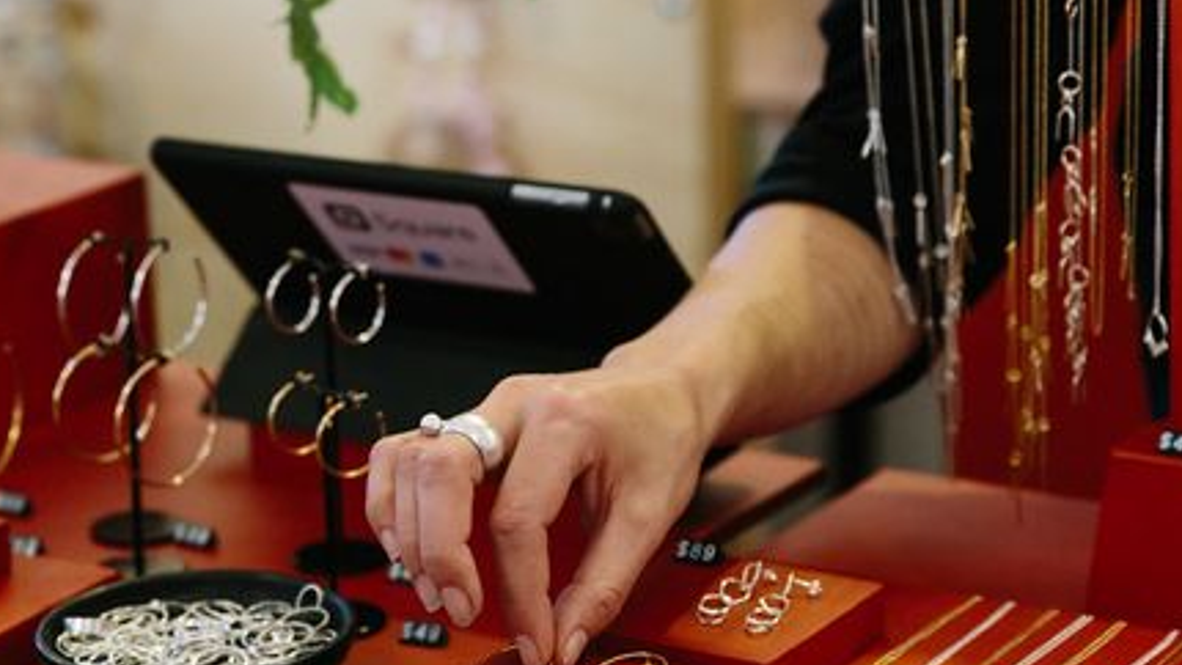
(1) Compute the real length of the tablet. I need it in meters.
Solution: 0.22 m.
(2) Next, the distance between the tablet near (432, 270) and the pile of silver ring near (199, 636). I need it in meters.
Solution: 0.30 m.
